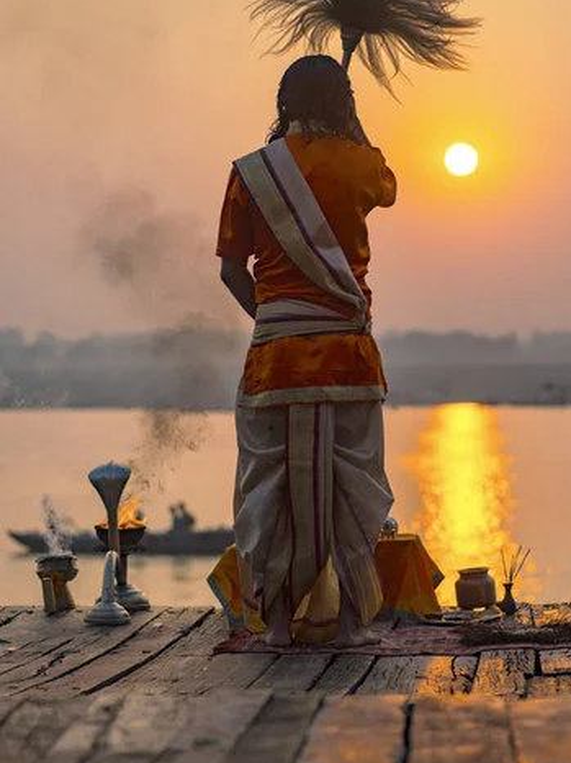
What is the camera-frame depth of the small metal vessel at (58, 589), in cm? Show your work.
Edge pixels: (56, 553), (56, 614)
True span across the line of sight ≈ 27.5 cm
Span in pixels = 614 - 553 = 61 px
Focal length ≈ 1670 px
Distance from the camera = focal length × true span / span in pixels = 1670 × 27.5 / 61 = 752.9 cm
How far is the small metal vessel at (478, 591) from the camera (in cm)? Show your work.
Edge pixels: (472, 567), (472, 610)
True span across the line of sight ≈ 18.4 cm
Span in pixels = 610 - 567 = 43 px
Distance from the camera = focal length × true span / span in pixels = 1670 × 18.4 / 43 = 714.6 cm
